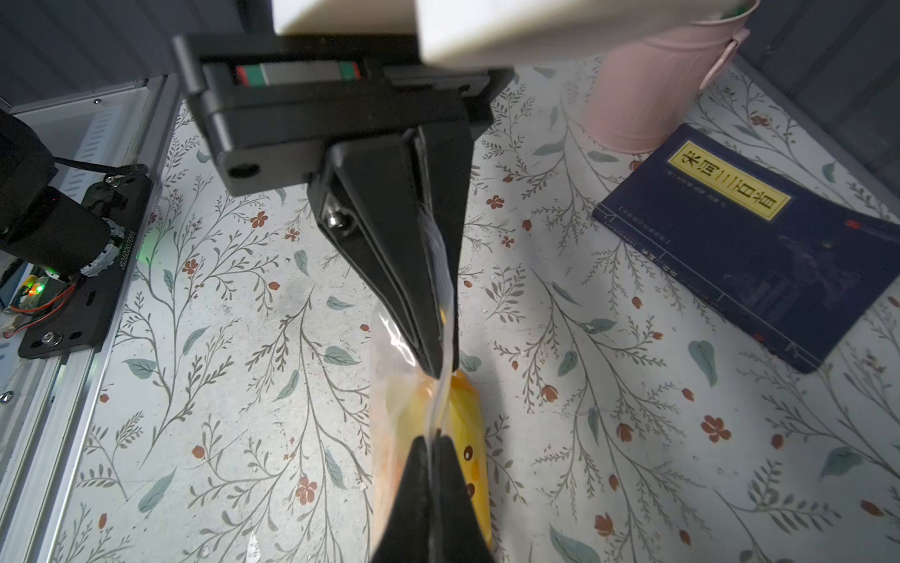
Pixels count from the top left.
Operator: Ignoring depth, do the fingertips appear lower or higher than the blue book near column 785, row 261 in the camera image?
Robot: lower
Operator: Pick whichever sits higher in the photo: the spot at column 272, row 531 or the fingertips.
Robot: the fingertips
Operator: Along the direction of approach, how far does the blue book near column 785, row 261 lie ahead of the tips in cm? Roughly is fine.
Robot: 16 cm
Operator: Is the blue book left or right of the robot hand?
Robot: right
